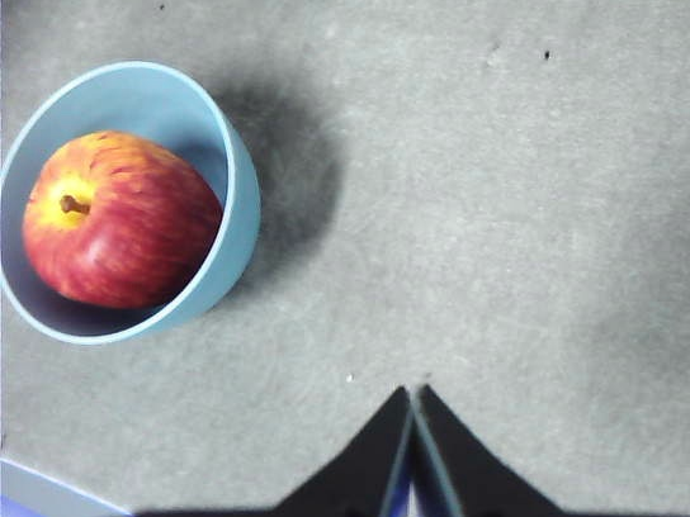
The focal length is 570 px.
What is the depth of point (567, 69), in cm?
25.4
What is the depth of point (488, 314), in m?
0.244
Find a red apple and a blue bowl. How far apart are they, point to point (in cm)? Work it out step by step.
Red apple: pixel (121, 219), depth ≈ 22.0 cm
Blue bowl: pixel (234, 190), depth ≈ 22.4 cm
Offset across the image ≈ 4.3 cm
Depth offset = 22.4 − 22.0 = 0.4 cm
Distance = √(offset across the image² + depth offset²) = √(4.3² + 0.4²) = 4.3 cm
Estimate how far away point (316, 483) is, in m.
0.087
